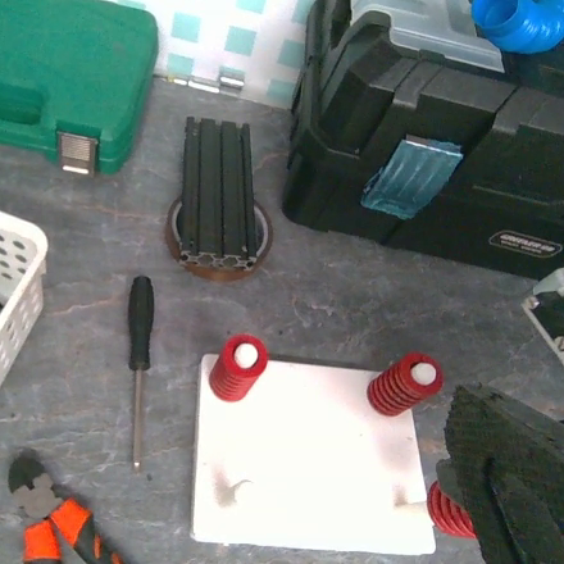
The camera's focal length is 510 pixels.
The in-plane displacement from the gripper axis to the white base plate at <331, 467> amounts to 6.2cm to the right and 19.6cm down.
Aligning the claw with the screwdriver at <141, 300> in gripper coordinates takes 7.2cm to the left and 11.0cm down.
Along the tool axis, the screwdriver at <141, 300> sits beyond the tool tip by 25.8cm.
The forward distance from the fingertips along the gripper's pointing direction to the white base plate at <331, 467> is 18.3cm.
